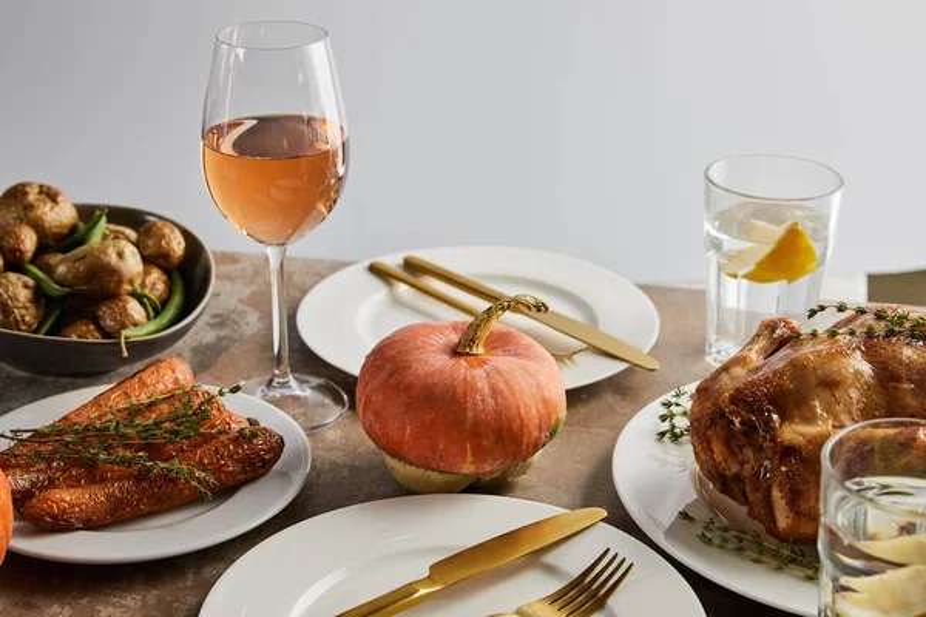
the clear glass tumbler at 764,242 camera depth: 44.3 inches
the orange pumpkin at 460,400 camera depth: 37.6 inches
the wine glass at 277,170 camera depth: 40.3 inches
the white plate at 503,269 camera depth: 49.6 inches
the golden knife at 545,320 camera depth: 45.8 inches
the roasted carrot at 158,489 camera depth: 37.5 inches
